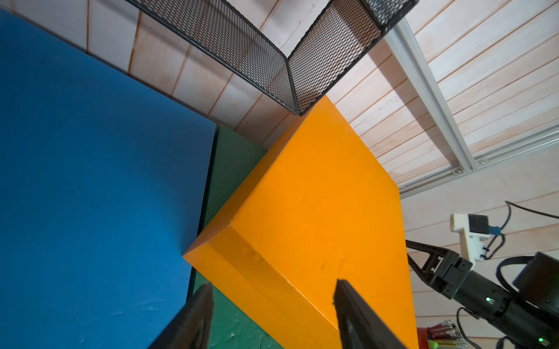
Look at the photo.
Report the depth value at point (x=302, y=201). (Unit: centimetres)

19.1 centimetres.

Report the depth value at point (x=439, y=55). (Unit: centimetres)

35.9 centimetres.

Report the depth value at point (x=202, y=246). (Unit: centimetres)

17.2 centimetres.

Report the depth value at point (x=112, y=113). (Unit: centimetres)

22.6 centimetres.

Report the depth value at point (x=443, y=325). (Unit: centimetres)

50.0 centimetres.

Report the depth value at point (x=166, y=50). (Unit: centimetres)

29.8 centimetres.

